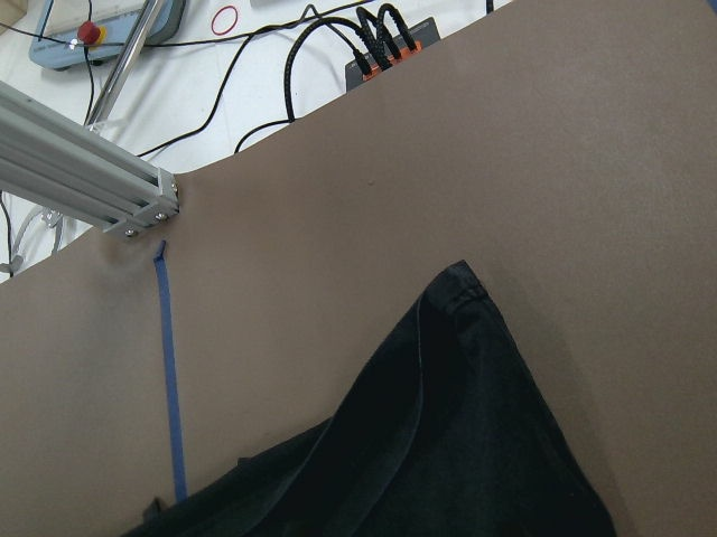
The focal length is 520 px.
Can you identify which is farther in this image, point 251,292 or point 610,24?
point 251,292

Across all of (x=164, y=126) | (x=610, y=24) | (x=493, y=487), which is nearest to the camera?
(x=493, y=487)

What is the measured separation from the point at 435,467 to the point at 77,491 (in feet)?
0.923

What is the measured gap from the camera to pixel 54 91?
775 millimetres

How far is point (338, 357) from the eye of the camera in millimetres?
320

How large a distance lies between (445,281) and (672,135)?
0.461ft

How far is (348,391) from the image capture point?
30.2 centimetres

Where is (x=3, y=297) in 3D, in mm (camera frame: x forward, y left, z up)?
(498, 343, -29)

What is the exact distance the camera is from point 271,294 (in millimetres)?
356

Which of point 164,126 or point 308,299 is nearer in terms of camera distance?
point 308,299

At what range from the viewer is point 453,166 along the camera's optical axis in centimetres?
32.2

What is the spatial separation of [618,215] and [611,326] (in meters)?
0.059

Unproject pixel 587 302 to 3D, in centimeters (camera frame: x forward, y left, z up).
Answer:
(26.6, -11.7, -1.8)

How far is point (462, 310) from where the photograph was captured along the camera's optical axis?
0.287m

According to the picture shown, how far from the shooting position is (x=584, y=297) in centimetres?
26.7

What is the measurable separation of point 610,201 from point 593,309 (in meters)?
0.059

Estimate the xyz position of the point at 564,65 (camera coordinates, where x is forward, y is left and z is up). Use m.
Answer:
(0.308, -0.121, 0.120)

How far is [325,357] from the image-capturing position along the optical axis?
0.324 metres

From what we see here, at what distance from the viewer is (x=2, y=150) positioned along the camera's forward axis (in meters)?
0.311

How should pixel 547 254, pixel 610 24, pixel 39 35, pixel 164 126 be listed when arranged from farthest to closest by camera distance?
pixel 39 35
pixel 164 126
pixel 610 24
pixel 547 254

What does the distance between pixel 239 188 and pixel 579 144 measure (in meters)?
0.241

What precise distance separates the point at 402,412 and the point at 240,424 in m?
0.115

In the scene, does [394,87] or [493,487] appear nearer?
[493,487]
